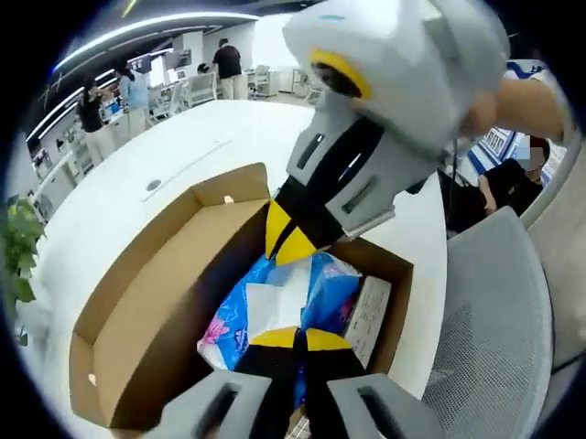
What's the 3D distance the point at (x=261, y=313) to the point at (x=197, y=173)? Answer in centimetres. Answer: Looks like 35.8 centimetres.
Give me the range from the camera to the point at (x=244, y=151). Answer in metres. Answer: 0.414 metres, roughly.
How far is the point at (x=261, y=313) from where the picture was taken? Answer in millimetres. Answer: Its depth is about 124 millimetres.
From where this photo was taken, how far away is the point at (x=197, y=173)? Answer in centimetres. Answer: 35.3 centimetres or so.
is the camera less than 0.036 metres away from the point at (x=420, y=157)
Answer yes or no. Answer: No
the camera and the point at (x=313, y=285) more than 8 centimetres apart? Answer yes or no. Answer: Yes
